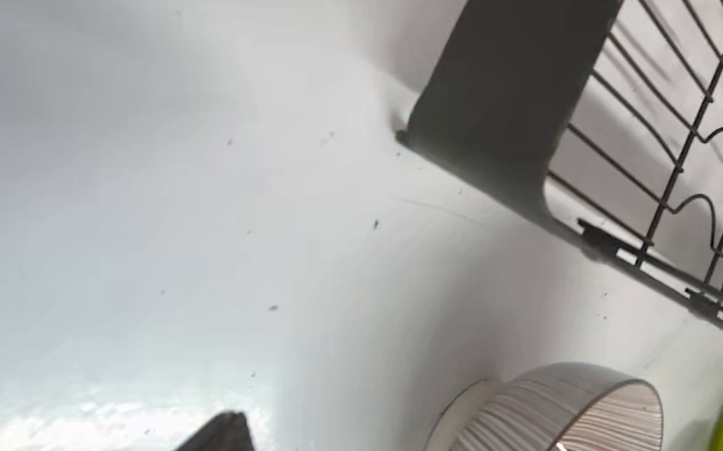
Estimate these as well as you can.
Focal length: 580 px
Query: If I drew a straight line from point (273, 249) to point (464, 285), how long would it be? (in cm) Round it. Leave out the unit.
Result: 8
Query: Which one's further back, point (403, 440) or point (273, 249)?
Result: point (403, 440)
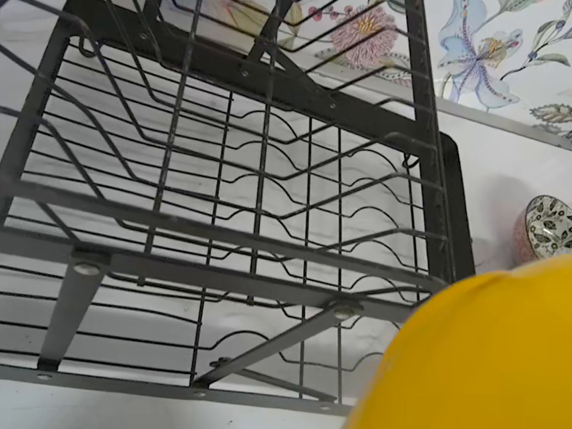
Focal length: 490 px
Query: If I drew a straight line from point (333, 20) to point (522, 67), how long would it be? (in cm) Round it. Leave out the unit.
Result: 30
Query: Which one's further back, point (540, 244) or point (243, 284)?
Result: point (540, 244)
